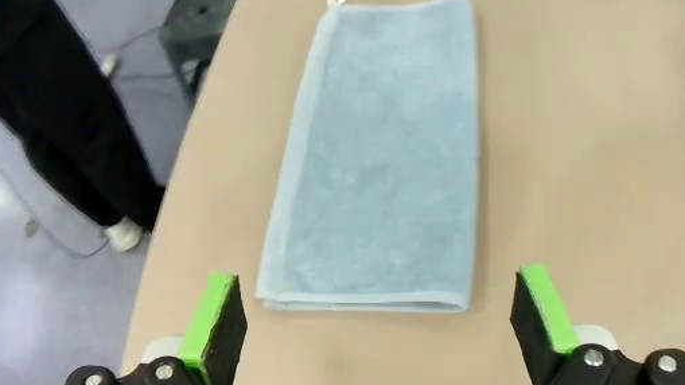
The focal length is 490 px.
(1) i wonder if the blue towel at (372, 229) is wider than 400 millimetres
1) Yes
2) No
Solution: 2
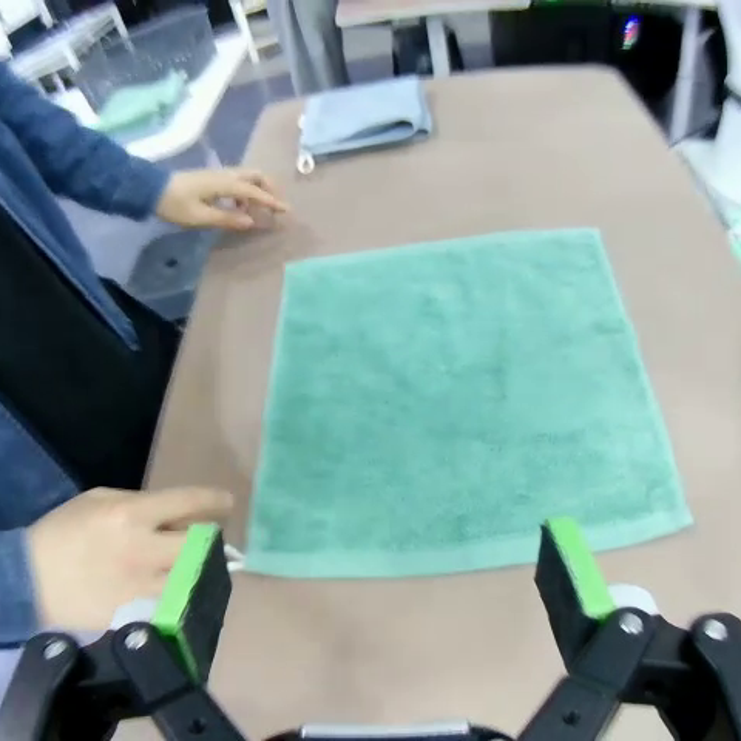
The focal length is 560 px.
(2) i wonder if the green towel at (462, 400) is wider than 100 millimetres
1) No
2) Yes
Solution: 2
